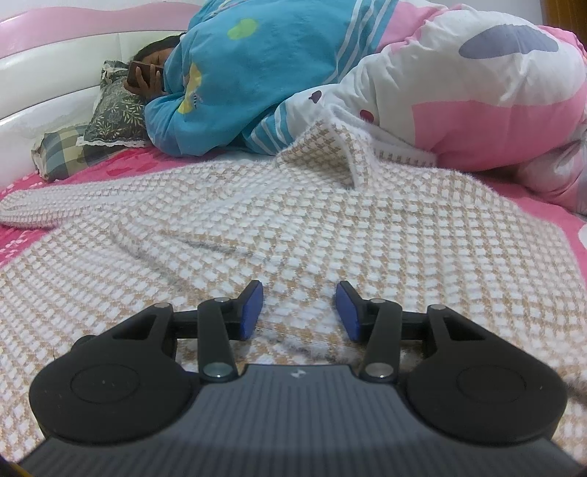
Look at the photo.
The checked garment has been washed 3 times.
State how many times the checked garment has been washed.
3 times
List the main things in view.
checked garment, quilts, cushions, gripper
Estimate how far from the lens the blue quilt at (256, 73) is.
About 14.4 inches
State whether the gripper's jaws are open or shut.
open
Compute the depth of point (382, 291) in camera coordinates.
About 5.3 inches
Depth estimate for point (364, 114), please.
About 11.1 inches
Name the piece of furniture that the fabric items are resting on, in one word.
bed
